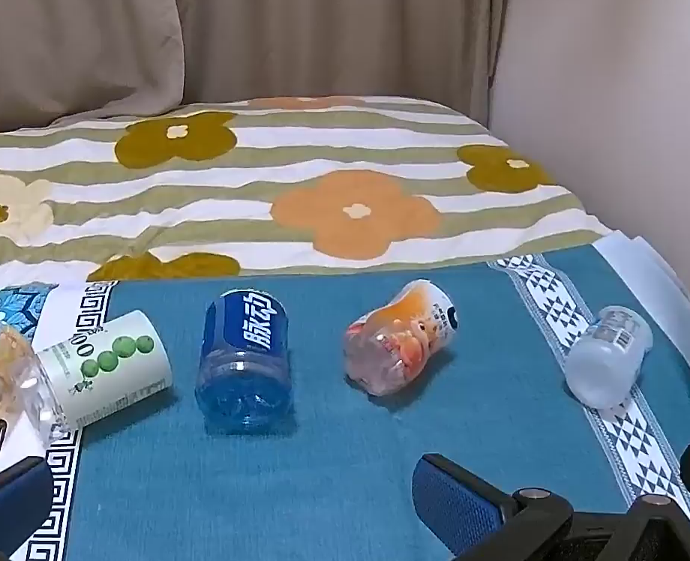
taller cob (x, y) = No taller cob visible.
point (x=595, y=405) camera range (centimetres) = 41.7
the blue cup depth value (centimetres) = 34.9
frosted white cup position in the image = (x=608, y=357)
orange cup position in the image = (x=398, y=346)
